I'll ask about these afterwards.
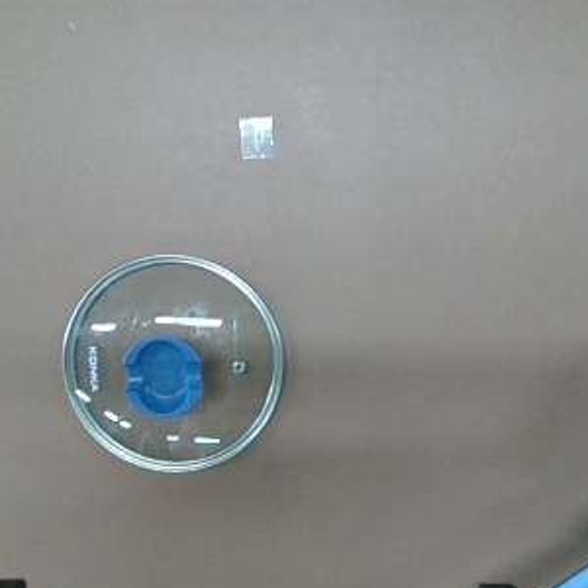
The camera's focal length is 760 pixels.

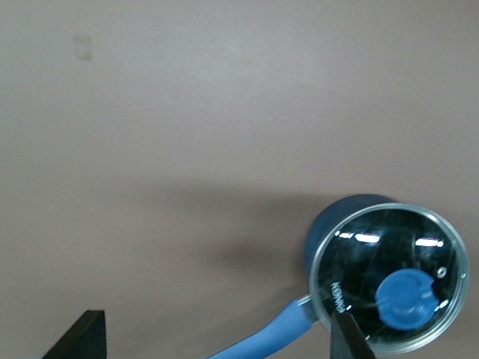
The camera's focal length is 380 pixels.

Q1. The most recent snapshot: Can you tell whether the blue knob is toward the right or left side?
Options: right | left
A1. right

